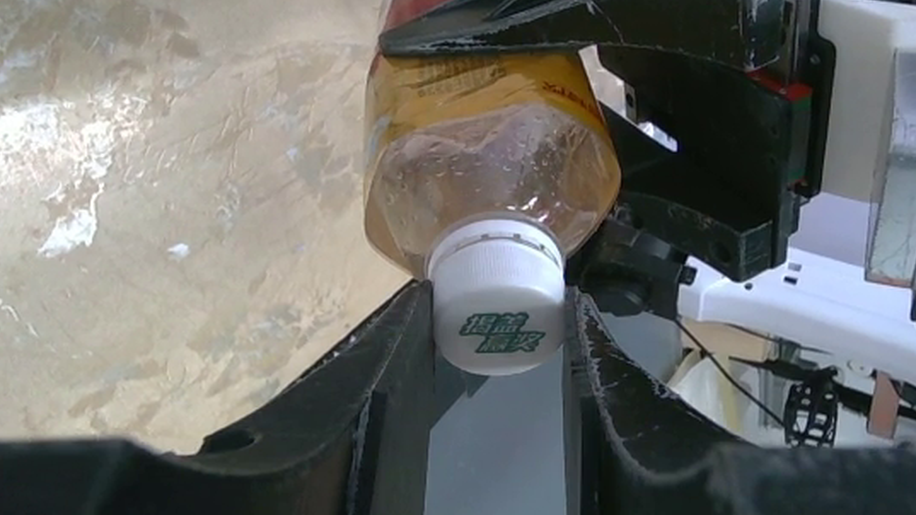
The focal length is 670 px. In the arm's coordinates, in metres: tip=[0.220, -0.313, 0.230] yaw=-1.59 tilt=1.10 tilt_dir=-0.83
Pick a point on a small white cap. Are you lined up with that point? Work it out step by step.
Small white cap: pixel (497, 268)
Going straight down, the gripper lands at: (66, 189)
Error right in the picture ~ -0.011 m (as if seen from straight overhead; perspective puts the point's pixel right of the landing spot)
Error up in the picture ~ 0.012 m (as if seen from straight overhead; perspective puts the point's pixel below the landing spot)
Picture right, in the arm's axes = (cos(yaw), sin(yaw)) = (cos(-1.59), sin(-1.59)) = (-0.019, -1.000)
Picture up, in the arm's axes = (-sin(yaw), cos(yaw)) = (1.000, -0.019)
Move = error right * picture right + error up * picture up = -0.011 * (-0.019, -1.000) + 0.012 * (1.000, -0.019) = (0.012, 0.011) m
Goal = tip + move = (0.220, -0.313) + (0.012, 0.011) = (0.232, -0.302) m
Distance to move = sqrt(0.012**2 + 0.011**2) = 0.016 m
Lined up (within 0.02 m)? 0.016 < 0.02, so yes
